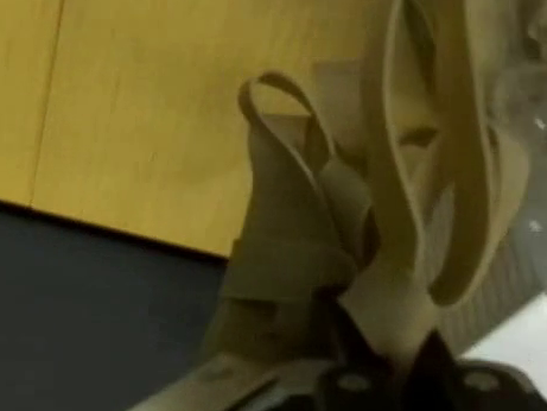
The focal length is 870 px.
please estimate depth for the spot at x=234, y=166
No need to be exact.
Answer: 19 inches
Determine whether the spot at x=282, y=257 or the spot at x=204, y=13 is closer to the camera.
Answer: the spot at x=282, y=257
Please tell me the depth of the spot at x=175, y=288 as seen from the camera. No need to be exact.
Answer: 21 inches
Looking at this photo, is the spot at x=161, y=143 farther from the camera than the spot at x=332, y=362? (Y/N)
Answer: Y
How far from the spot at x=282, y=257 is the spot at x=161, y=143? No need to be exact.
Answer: 13 inches
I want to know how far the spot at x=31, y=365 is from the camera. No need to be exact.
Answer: 19 inches
